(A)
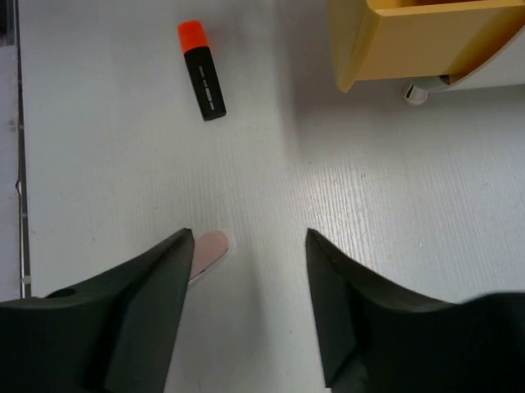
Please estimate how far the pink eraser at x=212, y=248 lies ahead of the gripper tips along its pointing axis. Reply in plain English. Looks like 5.9 centimetres.
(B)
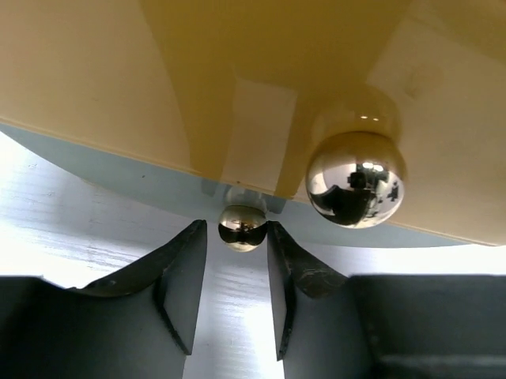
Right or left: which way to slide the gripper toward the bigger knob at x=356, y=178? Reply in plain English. Should be right.
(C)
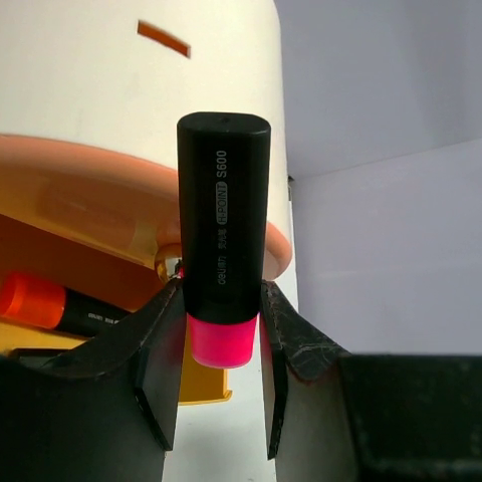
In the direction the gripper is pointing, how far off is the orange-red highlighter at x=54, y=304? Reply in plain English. The orange-red highlighter at x=54, y=304: 3.9 centimetres.
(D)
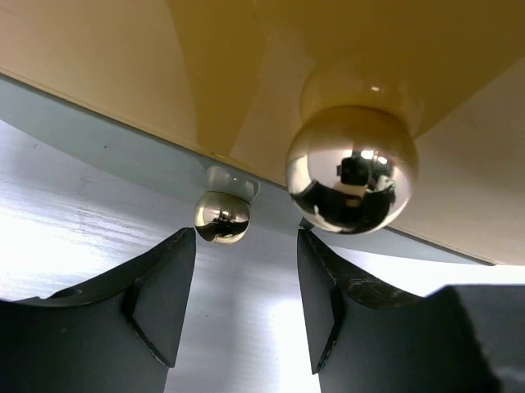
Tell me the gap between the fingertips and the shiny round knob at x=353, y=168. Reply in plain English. 9.7 centimetres away.
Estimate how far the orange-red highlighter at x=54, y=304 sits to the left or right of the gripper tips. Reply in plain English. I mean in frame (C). Should be 10.5 centimetres to the left.
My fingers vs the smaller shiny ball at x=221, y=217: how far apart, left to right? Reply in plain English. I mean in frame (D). Around 0.8 centimetres to the left.
